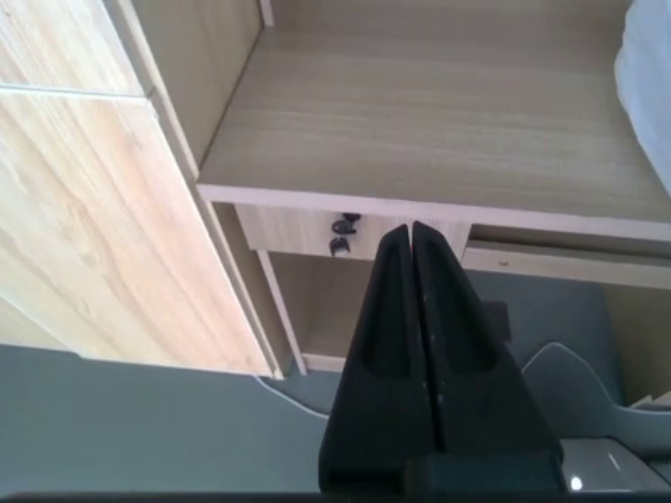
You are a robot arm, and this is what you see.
**Question:** Compute the depth of the spot at pixel (215, 140) in camera coordinates. In cm, please. Roughly is fine.
**Answer:** ~58 cm

**Question:** Find the distance between the spot at pixel (7, 361) and the spot at pixel (215, 140). In cm, please. Roughly is fine.
**Answer:** ~107 cm

**Question:** So how far away from us is the spot at pixel (7, 361) in this picture? In cm, please. Roughly is fine.
**Answer:** ~125 cm

**Question:** Depth estimate for the spot at pixel (190, 102), please. In cm, please. Roughly is fine.
**Answer:** ~52 cm

**Question:** Any idea how far the spot at pixel (260, 111) is from the spot at pixel (334, 166)? In cm, please. Roughly is fine.
**Answer:** ~14 cm

**Question:** Checking: how far is the spot at pixel (260, 111) from my camera right now? In cm, please. Roughly is fine.
**Answer:** ~61 cm

**Question:** Report the depth value at the spot at pixel (572, 204). In cm, please. Roughly is fine.
**Answer:** ~50 cm

**Question:** If I drew a straight line from the spot at pixel (527, 169) to the spot at pixel (572, 204), how long would it be? In cm, please. Roughly is fine.
**Answer:** ~7 cm

